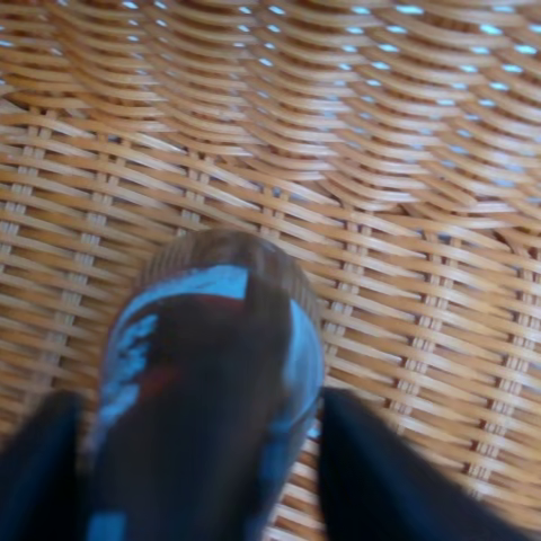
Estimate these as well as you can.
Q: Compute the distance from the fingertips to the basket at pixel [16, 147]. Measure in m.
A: 0.112
